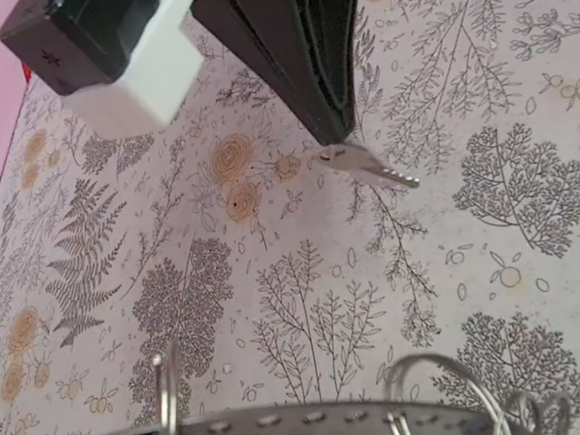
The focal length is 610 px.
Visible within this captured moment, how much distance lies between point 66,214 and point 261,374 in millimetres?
275

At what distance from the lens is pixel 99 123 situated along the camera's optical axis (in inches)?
6.48

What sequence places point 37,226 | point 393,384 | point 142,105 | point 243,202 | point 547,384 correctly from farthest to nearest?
1. point 37,226
2. point 243,202
3. point 393,384
4. point 547,384
5. point 142,105

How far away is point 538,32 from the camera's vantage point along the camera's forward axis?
0.360 meters

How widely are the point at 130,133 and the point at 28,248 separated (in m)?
0.454

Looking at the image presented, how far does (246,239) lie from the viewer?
417 mm

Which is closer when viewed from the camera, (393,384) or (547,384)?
(547,384)

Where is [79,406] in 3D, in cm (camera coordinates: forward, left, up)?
(44.1, 15.5, -12.7)

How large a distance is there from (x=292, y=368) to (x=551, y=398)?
12.8 cm

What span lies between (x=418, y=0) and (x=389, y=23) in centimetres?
2.3

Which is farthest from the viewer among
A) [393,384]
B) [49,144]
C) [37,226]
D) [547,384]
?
[49,144]

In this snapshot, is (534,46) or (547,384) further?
(534,46)

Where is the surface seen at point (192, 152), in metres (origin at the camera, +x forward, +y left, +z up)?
(0.485, 0.082, 0.050)

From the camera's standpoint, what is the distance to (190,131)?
494 mm

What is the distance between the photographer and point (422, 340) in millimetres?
330

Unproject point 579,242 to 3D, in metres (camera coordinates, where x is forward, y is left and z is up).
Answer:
(0.310, -0.126, -0.007)

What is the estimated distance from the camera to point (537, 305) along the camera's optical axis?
1.014 ft

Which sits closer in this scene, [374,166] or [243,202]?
[374,166]

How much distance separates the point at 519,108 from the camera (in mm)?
349

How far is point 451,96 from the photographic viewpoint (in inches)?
14.74

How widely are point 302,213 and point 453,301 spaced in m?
0.108

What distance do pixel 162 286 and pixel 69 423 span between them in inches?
4.49

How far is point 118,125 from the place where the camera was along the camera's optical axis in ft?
0.535
